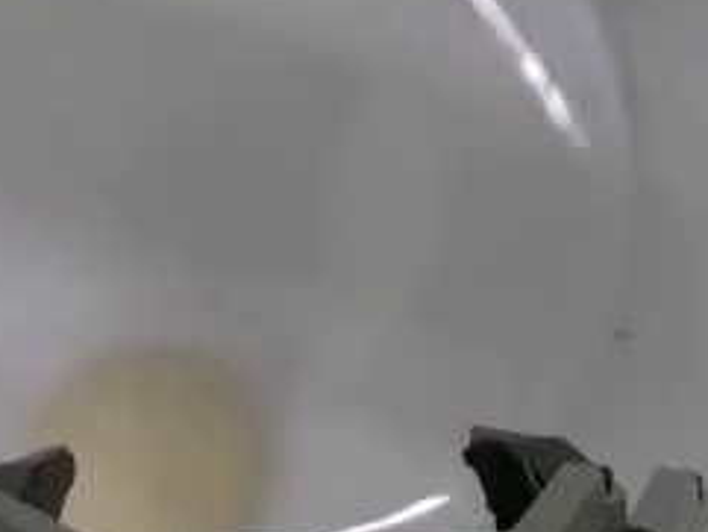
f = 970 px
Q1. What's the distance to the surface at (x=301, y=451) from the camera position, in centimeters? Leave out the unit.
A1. 35.8

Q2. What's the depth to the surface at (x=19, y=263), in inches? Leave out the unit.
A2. 12.9

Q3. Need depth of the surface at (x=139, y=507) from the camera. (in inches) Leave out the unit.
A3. 13.1

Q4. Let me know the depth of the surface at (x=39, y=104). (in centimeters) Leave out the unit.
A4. 32.8

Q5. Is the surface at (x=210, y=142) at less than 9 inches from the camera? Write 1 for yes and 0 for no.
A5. 0

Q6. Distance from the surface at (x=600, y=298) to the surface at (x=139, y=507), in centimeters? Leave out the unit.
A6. 18.8

